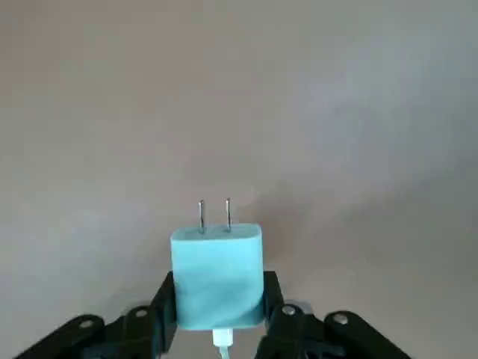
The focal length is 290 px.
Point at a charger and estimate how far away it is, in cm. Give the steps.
Location: (218, 265)
Endpoints: (174, 280), (263, 276)
Span in pixels = √((263 − 174)² + (280 − 276)²) = 89 px
Actual span ≈ 3.9 cm
Distance from the camera = focal length × actual span / span in pixels = 290 × 3.9 / 89 = 12.7 cm
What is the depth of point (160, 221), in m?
0.204
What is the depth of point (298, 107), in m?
0.198
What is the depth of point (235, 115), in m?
0.201
